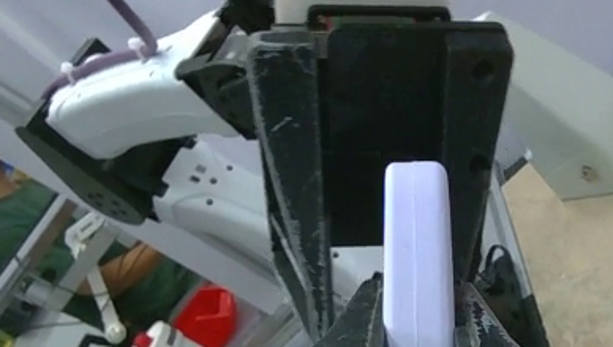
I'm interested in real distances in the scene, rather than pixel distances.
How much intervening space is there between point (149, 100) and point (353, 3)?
23.7cm

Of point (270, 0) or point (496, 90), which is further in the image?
point (270, 0)

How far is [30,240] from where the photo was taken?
1222 millimetres

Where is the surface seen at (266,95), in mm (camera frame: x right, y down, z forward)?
(-12, -24, 223)

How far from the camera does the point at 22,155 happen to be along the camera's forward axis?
1.10m

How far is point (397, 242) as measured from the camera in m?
0.12

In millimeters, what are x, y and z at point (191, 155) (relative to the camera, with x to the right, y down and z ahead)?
(-89, -14, 577)

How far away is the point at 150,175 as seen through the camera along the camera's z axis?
56.4cm

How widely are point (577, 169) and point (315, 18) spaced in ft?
1.49

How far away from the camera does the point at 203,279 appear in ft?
5.10

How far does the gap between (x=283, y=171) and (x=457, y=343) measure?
0.13 metres

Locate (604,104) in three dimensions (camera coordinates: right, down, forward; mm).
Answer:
(264, -62, 579)

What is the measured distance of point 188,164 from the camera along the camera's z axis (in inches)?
22.56

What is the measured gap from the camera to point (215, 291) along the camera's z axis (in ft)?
4.83

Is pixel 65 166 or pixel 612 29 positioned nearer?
pixel 65 166

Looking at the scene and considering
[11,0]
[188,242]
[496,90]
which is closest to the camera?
[496,90]

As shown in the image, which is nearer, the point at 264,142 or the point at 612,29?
the point at 264,142

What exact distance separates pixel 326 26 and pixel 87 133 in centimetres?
32.8

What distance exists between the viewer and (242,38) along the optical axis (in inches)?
14.71

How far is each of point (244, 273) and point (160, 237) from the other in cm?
17.1

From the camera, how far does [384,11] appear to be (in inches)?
9.19

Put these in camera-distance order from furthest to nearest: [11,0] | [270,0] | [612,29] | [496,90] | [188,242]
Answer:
1. [188,242]
2. [11,0]
3. [612,29]
4. [270,0]
5. [496,90]

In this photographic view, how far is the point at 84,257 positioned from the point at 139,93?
0.89 metres
